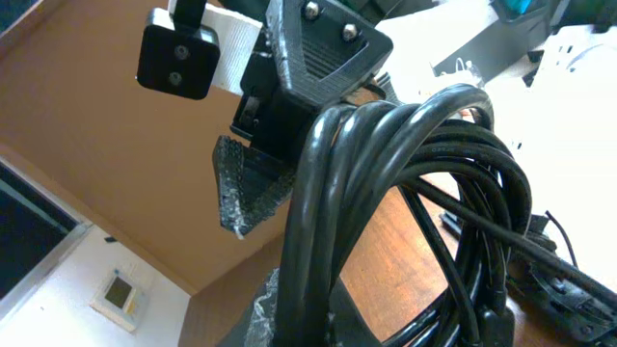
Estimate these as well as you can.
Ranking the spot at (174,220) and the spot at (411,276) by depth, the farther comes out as the spot at (174,220).
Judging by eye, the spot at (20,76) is 73.3 cm from the camera.
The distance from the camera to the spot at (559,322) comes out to 36.7 cm.
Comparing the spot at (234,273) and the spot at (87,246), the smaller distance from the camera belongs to the spot at (87,246).
